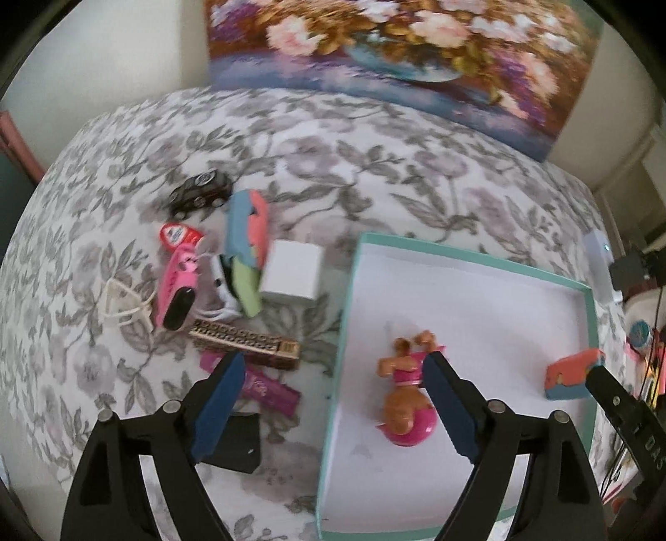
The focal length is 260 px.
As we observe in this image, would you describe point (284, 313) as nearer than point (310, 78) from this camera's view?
Yes

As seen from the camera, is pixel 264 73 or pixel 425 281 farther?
pixel 264 73

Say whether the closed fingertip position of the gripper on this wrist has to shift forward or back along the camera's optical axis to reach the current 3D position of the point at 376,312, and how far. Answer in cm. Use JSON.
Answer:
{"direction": "forward", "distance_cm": 6.4}

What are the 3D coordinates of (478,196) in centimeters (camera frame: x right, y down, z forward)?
(16.9, -10.3, 24.6)

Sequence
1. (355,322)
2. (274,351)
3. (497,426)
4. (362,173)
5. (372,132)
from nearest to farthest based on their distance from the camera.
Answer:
(497,426)
(274,351)
(355,322)
(362,173)
(372,132)

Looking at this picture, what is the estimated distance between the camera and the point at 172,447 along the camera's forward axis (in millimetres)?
51

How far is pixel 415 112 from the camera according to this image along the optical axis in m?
0.299

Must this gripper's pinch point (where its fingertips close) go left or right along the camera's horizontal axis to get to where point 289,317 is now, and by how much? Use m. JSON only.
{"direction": "left", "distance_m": 0.033}

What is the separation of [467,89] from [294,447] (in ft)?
1.534

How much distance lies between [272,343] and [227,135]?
26.9 cm

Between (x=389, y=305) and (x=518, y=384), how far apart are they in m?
0.147

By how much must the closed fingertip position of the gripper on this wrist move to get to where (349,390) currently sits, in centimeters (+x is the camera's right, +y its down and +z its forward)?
(1.3, 4.1, 4.3)

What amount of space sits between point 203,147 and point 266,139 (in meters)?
0.084

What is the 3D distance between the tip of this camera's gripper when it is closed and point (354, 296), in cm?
7.5

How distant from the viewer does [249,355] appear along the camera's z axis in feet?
0.545

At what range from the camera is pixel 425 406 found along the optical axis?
5.44 inches

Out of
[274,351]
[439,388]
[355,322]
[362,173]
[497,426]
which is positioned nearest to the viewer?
[497,426]

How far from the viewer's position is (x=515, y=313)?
19.8cm

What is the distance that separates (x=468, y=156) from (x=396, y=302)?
238mm

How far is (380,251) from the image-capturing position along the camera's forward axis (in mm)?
203

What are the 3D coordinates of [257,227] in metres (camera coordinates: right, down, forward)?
(-0.059, -0.047, 0.193)

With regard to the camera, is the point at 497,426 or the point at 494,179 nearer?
the point at 497,426

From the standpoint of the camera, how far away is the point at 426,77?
253 millimetres

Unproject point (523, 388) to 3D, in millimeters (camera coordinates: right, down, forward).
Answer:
(178, 96, 173)

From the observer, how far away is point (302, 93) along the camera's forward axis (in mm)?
305

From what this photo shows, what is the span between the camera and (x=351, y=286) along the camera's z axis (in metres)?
0.171

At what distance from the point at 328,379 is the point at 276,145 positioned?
0.251 metres
